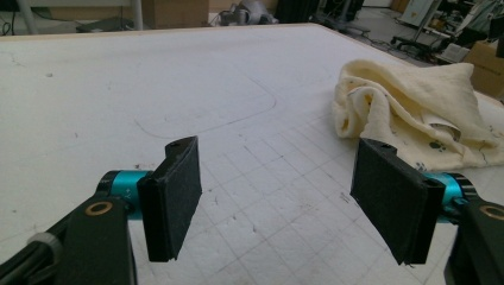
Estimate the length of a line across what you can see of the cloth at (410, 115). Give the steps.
Real span: about 14.6 cm
Opposite edges: (334, 114), (480, 117)
Span in pixels = sqrt((480 - 334)^2 + (117 - 114)^2) = 146 px
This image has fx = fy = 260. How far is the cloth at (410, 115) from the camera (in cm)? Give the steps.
Distance = focal length * real span / span in pixels = 260 * 14.6 / 146 = 26.0 cm
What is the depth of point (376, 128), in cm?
21.4
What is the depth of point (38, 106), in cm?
20.7
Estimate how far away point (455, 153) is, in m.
0.246
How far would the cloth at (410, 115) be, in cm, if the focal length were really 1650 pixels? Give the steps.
Distance = focal length * real span / span in pixels = 1650 * 14.6 / 146 = 165.0 cm
